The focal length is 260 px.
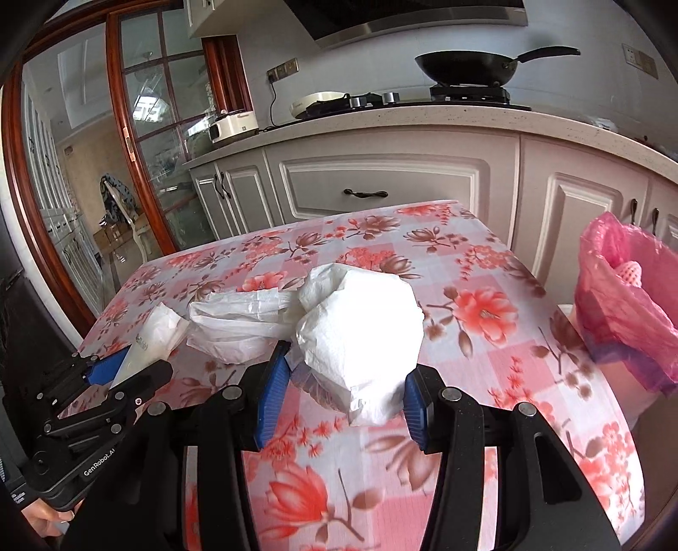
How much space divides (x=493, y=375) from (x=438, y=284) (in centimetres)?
13.5

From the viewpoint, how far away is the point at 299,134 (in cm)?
62.0

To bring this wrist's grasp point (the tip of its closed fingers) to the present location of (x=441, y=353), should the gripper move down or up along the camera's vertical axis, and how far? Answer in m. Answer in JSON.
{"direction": "down", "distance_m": 0.031}

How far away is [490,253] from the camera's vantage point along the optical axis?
329mm

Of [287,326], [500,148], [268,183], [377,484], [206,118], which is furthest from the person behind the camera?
[206,118]

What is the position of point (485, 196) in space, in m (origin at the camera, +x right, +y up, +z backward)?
(0.296, 0.171, -0.457)

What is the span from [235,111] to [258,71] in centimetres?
38.0

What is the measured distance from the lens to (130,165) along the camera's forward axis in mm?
1006

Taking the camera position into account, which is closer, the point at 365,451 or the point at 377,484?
the point at 377,484

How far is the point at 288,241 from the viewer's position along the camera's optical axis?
468 mm

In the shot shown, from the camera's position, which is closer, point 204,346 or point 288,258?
point 204,346

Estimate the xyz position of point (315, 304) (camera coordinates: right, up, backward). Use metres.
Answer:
(-0.010, -0.010, -0.106)

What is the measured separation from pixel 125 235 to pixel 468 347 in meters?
3.462

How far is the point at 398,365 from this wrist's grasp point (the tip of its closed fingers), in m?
0.046

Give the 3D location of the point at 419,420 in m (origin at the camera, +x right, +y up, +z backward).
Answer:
(0.024, -0.043, -0.070)

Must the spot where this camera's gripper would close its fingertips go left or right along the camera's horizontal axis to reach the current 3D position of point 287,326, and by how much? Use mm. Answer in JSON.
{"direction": "left", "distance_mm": 26}

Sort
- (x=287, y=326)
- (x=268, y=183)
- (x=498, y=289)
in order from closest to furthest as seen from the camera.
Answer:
1. (x=287, y=326)
2. (x=498, y=289)
3. (x=268, y=183)

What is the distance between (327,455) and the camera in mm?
165

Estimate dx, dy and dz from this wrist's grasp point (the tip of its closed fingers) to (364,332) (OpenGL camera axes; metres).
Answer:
(0.007, 0.019, 0.042)

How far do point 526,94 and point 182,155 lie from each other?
184.6 cm

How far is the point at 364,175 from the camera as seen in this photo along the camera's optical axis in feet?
2.011

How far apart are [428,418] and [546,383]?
18.8cm

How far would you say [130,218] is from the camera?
6.562 ft

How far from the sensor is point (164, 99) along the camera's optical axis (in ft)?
3.408

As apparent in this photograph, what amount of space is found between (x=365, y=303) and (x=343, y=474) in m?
0.145

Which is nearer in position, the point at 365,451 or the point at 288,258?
the point at 365,451

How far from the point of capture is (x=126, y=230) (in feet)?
7.218
